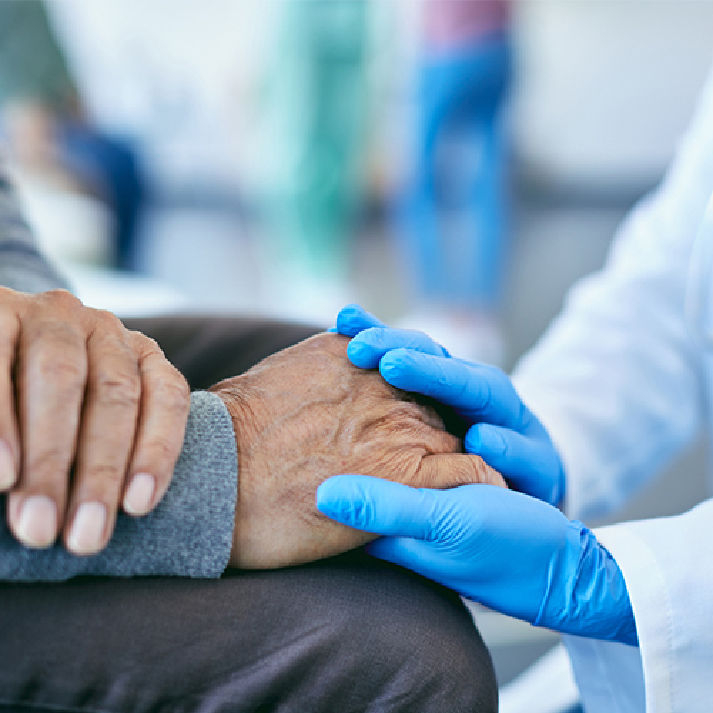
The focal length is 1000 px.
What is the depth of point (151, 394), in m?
0.390
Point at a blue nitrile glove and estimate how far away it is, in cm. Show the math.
Location: (491, 552)
Opposite edges: (322, 484), (631, 606)
Apparent size = sqrt((631 - 322)**2 + (606 - 484)**2) = 332 px
Physical size ~ 14.5 cm
Depth = focal length * physical size / apparent size = 1000 * 14.5 / 332 = 43.7 cm
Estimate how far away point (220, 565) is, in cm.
40.6
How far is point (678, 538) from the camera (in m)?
0.465
